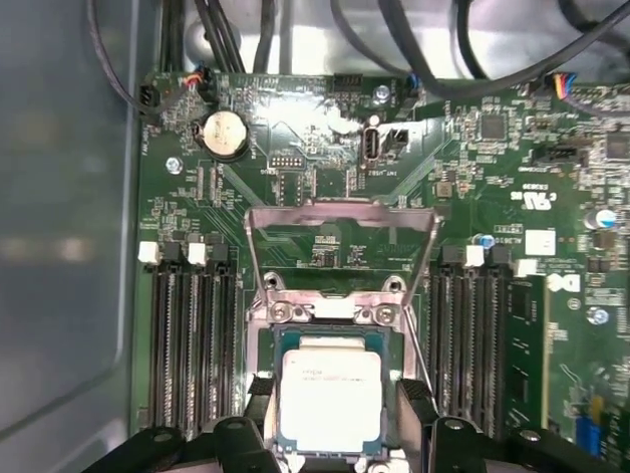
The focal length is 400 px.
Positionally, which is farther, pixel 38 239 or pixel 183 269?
pixel 183 269

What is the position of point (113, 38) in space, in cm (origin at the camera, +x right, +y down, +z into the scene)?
(-8.2, -8.1, 16.2)

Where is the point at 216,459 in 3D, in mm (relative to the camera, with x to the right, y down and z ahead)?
(-24, 55, 96)

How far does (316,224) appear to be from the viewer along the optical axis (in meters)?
0.181

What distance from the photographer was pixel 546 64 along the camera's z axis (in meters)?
0.174

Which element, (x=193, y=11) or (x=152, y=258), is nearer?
(x=152, y=258)

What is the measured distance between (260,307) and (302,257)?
2.9 centimetres

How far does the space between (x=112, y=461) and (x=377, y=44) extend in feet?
0.655

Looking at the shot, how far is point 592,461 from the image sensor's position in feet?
0.323

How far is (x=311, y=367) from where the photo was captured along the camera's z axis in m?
0.171

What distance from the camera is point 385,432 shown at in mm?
173

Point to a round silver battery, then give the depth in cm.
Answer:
(223, 133), 17.8 cm

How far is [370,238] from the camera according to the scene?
18.2 centimetres

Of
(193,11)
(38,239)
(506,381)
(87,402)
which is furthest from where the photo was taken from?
(193,11)

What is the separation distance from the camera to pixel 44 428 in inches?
4.93

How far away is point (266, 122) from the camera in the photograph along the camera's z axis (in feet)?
0.605

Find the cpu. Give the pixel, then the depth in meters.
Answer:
[332, 395], 0.171 meters

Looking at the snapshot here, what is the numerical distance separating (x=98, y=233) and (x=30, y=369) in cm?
5.5

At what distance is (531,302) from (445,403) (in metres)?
0.060

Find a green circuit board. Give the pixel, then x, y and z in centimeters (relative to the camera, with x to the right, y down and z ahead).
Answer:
[296, 147], at (-0.9, -4.1, 18.4)
